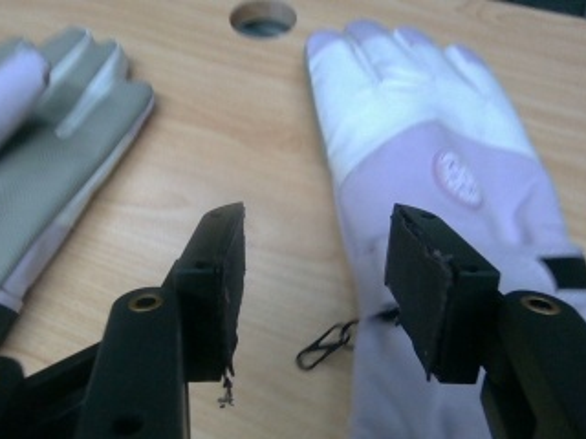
is the spot at 544,256 nearer to camera compared to the spot at 180,116
Return a boolean.
Answer: true
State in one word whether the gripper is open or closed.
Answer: Open
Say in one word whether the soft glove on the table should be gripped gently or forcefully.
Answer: Gently
How far back from the lens is the small metal clip at 326,344?
Answer: approx. 0.178 meters
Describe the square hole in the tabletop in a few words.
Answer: The hole is round, not square.
How far does the camera sit from the spot at 499,317?
Answer: approx. 0.071 meters
